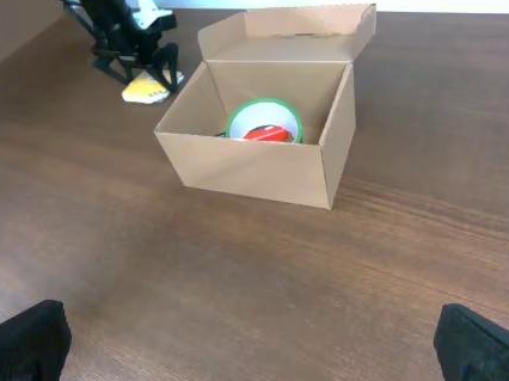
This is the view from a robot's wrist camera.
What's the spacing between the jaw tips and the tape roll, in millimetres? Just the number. 390
